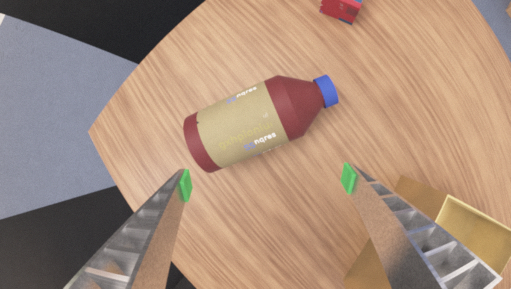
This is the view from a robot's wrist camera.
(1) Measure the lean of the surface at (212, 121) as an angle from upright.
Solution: 71°.
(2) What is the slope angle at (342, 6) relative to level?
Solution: 90°.
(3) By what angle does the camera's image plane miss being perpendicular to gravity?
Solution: 10°.
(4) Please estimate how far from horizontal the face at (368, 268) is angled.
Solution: 90°.
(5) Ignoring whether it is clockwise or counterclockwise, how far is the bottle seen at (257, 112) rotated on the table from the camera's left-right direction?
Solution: 22°.
